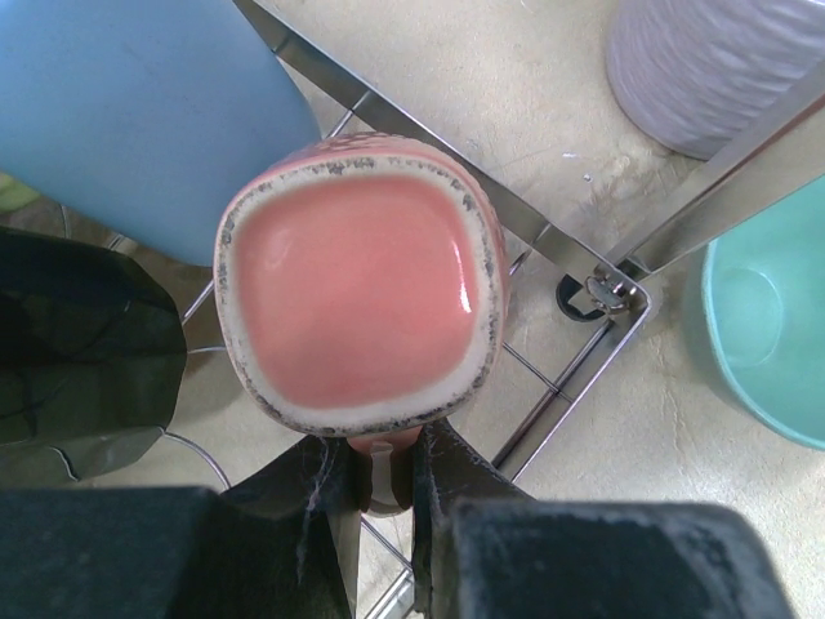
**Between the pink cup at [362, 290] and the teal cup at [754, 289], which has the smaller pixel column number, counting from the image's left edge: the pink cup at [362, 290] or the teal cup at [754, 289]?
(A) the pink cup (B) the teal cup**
(A) the pink cup

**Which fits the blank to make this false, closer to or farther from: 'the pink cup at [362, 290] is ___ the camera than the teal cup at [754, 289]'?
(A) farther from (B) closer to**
(A) farther from

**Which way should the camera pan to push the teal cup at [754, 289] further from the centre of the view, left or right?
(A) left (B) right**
(A) left

